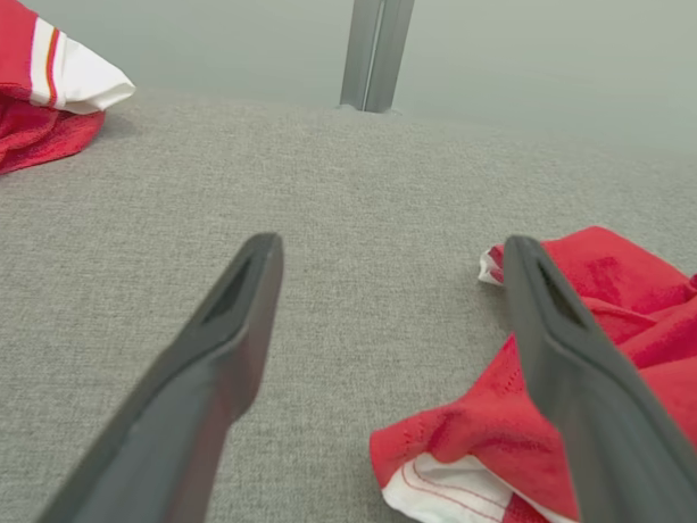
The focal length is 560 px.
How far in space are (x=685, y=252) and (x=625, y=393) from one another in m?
0.306

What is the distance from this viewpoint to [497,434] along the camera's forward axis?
0.568 ft

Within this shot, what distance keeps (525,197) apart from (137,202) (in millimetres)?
231

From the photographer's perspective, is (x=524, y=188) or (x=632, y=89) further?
(x=632, y=89)

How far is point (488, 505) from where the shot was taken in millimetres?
182

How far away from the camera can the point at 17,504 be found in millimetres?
174

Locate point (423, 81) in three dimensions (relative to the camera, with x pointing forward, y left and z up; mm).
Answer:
(733, -101, 245)

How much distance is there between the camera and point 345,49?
0.699 metres

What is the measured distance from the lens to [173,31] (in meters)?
0.672

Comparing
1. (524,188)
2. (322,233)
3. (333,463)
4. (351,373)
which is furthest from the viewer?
(524,188)

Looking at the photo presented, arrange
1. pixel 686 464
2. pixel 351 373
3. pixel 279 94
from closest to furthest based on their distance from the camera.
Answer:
pixel 686 464, pixel 351 373, pixel 279 94

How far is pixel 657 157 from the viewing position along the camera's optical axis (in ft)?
1.513

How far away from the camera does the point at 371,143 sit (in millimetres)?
385

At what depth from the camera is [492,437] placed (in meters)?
0.174

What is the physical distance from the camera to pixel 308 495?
0.188 metres

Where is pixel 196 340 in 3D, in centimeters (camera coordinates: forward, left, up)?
(8.1, 2.1, -1.1)

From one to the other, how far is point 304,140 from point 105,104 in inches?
4.81

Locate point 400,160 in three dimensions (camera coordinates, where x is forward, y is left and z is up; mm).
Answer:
(366, -35, 68)

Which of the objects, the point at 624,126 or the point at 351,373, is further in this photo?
the point at 624,126

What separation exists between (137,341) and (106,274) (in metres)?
0.042

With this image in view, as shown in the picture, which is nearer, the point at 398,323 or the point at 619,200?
the point at 398,323

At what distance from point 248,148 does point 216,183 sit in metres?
0.049

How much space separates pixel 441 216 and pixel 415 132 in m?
0.120
